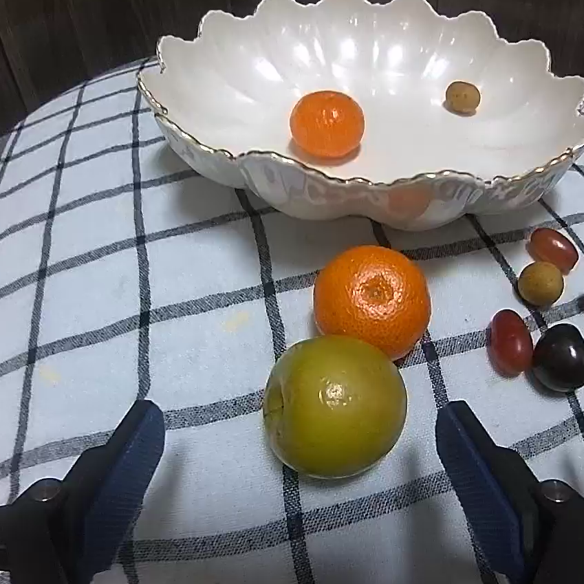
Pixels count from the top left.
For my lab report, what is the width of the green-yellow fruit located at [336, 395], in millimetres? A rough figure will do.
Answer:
45
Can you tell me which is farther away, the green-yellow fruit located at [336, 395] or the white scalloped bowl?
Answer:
white scalloped bowl
